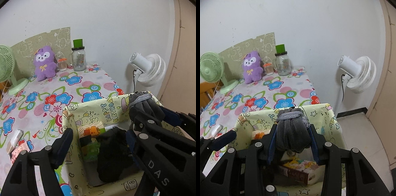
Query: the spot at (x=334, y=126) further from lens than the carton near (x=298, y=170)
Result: yes
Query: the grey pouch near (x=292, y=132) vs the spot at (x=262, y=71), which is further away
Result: spot at (x=262, y=71)
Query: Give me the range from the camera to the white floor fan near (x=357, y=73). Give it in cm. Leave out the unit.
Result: 50.5
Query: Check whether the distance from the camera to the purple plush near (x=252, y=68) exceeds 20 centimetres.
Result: yes
